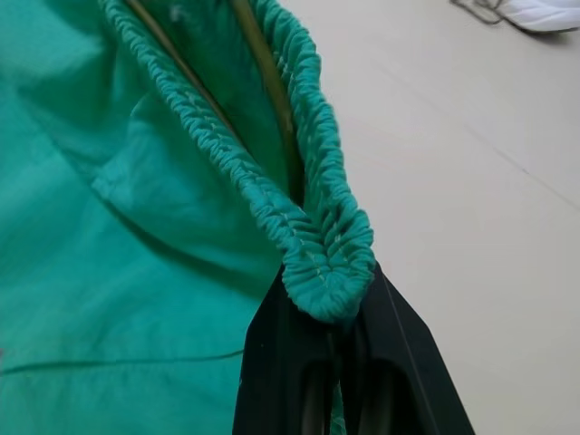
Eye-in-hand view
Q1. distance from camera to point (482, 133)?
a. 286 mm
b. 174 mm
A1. a

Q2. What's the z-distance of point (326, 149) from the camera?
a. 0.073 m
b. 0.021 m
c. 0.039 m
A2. a

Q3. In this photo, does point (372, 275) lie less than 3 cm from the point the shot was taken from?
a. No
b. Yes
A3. a

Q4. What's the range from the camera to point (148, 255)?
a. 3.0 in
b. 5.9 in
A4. b

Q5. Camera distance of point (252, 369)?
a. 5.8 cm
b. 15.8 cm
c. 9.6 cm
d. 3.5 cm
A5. a

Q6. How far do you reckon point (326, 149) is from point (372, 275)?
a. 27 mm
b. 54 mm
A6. a

